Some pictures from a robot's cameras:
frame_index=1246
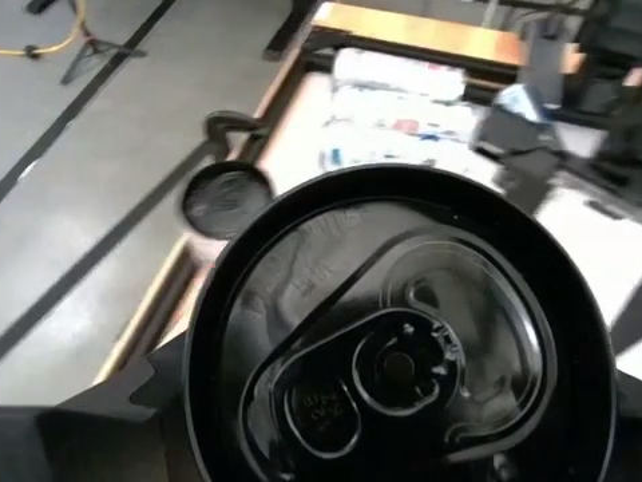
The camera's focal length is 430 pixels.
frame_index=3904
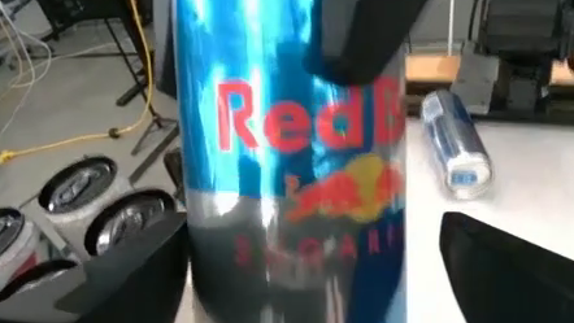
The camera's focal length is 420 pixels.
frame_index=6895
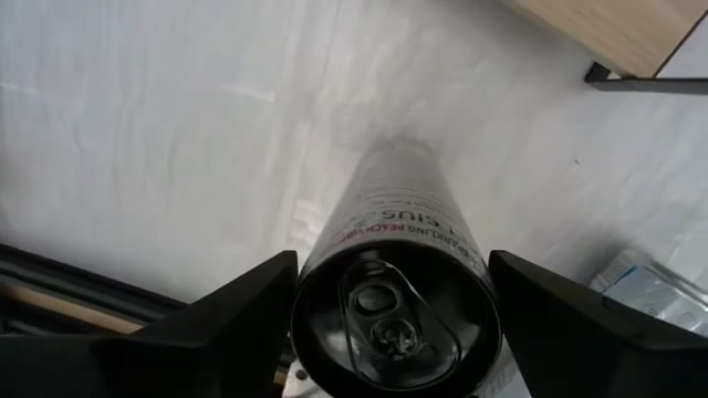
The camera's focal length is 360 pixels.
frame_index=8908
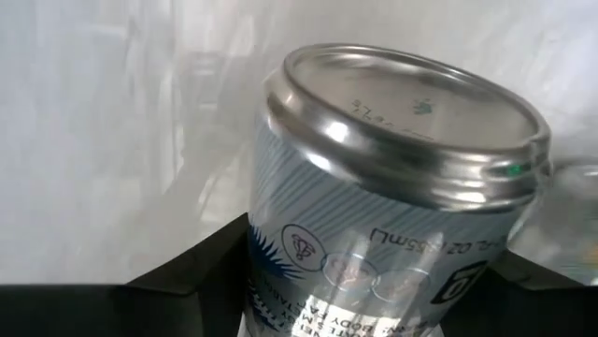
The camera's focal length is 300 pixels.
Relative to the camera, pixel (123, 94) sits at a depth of 122 millimetres.
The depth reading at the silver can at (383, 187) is 55 millimetres.
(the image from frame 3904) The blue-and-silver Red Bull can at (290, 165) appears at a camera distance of 77 millimetres.
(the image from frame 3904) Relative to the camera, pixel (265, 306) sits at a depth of 83 millimetres.
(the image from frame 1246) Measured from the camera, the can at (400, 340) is 75 millimetres away.
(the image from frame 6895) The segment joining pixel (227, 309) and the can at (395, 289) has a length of 40 millimetres.
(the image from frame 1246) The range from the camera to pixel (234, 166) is 247 millimetres.
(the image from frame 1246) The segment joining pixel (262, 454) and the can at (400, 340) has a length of 30 millimetres.
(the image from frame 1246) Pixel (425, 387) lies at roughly 72 millimetres from the camera.
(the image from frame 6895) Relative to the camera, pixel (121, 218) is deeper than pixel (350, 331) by 183 millimetres.
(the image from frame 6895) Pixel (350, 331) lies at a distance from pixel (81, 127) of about 270 millimetres.
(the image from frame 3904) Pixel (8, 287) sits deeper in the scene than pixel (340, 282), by 124 millimetres.
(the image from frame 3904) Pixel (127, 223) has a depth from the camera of 229 millimetres.
